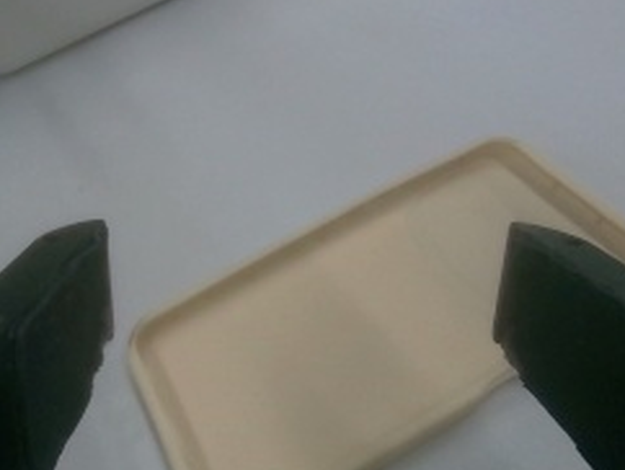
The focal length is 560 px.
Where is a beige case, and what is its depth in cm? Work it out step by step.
Location: (326, 355)
Opposite edges: (165, 450), (603, 207)
Size in the image = √((603 - 165)² + (450 - 207)²) = 501 px
Real size ≈ 17.1 cm
Distance from the camera = focal length × real size / size in the image = 560 × 17.1 / 501 = 19.1 cm
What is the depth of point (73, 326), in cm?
8.2
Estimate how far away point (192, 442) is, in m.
0.177
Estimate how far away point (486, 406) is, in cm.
16.9
